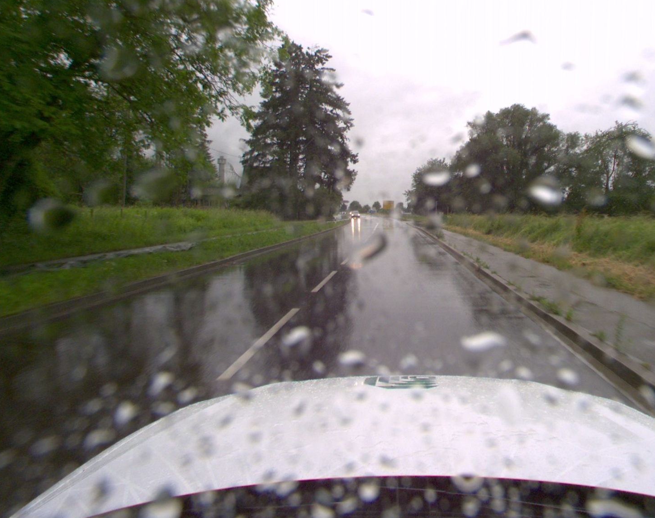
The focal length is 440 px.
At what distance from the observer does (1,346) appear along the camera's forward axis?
7.41m

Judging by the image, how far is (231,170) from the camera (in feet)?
212

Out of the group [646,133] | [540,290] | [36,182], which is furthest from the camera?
[646,133]

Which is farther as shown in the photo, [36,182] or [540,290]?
[36,182]

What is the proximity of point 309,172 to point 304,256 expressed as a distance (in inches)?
437

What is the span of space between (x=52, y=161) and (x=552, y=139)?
6150 centimetres

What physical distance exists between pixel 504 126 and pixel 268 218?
4400cm

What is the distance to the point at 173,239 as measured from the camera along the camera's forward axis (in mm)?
19402

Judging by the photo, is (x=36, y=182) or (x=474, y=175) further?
(x=474, y=175)

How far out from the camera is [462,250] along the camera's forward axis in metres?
14.6

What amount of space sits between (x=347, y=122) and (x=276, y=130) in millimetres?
9557

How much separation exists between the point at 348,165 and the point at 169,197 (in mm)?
23569

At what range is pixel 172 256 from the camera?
1269 cm

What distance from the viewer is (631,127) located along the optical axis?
190 feet

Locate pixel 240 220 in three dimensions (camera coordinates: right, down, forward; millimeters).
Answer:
(-5750, -2741, 31321)

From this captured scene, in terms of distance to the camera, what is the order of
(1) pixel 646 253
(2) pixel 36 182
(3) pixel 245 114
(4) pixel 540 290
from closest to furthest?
(4) pixel 540 290 < (1) pixel 646 253 < (3) pixel 245 114 < (2) pixel 36 182

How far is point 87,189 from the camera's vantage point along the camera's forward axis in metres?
47.0

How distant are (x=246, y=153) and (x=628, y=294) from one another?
5736 cm

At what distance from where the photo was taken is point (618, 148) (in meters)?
58.6

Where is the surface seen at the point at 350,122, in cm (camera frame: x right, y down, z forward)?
(326, -1832, 5843)

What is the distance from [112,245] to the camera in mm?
15517

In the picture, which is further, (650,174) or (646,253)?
(650,174)

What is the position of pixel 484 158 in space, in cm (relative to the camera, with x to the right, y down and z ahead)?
(2472, -1543, 6483)
